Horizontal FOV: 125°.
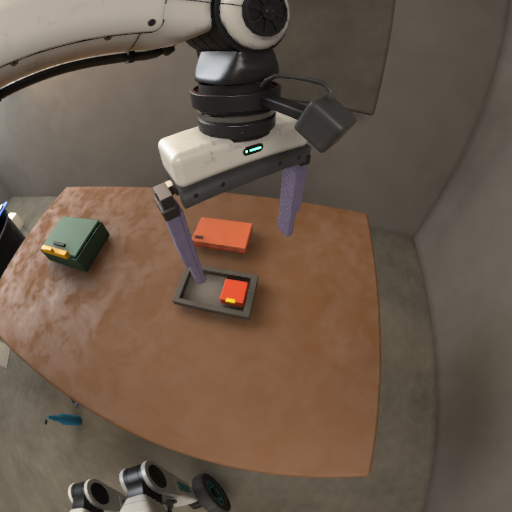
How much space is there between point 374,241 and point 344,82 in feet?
3.548

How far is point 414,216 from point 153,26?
1.717 meters

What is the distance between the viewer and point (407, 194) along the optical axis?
1.232 meters

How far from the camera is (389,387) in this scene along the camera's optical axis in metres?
0.916

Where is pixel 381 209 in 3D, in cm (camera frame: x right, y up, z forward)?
(82.8, 30.7, 138.1)

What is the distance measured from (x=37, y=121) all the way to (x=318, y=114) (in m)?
2.389

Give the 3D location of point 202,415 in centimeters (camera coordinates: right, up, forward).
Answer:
(-7.0, -20.9, 25.4)

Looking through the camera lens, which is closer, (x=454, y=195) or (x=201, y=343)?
(x=201, y=343)

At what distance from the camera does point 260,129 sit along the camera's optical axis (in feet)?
0.506

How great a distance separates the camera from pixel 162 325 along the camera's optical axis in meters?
0.330

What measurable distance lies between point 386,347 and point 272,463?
1.087m

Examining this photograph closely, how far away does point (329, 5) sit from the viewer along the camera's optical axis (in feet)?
1.449

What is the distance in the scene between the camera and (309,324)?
33.3 cm

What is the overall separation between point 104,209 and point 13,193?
3.524 meters

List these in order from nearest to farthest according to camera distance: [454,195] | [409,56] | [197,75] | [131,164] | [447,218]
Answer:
[197,75], [409,56], [454,195], [447,218], [131,164]

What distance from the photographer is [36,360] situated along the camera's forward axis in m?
0.268

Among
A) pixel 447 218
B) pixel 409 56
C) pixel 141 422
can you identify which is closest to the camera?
pixel 141 422

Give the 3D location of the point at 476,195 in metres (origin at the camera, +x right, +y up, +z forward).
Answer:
(1.137, 0.312, 0.805)

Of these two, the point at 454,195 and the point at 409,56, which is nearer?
the point at 409,56

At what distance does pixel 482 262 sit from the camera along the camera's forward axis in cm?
75.0

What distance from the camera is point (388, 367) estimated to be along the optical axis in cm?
97.9

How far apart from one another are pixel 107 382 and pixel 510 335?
4.113ft

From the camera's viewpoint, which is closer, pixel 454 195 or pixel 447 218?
pixel 454 195
